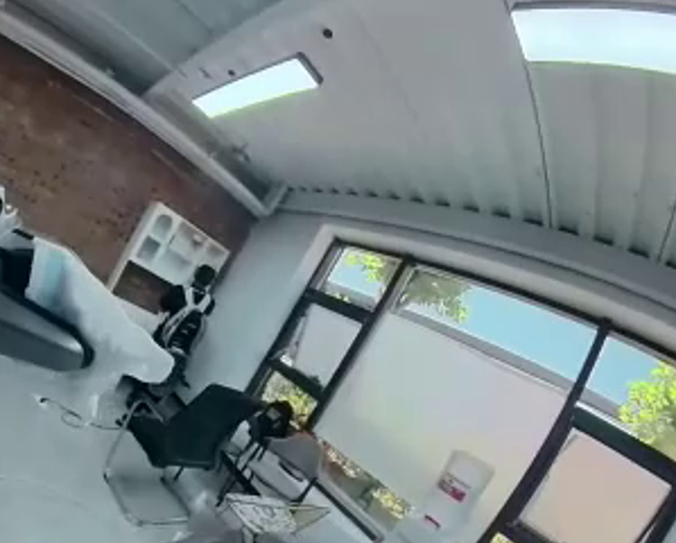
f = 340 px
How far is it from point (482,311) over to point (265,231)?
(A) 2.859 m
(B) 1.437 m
(A) 2.859 m
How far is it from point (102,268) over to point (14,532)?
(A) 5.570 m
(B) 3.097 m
(B) 3.097 m
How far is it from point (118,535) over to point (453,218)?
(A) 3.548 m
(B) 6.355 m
(A) 3.548 m
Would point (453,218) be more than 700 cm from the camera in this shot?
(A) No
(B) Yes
(A) No
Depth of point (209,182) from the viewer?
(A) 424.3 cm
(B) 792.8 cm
(A) 424.3 cm
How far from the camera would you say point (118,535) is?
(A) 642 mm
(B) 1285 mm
(B) 1285 mm
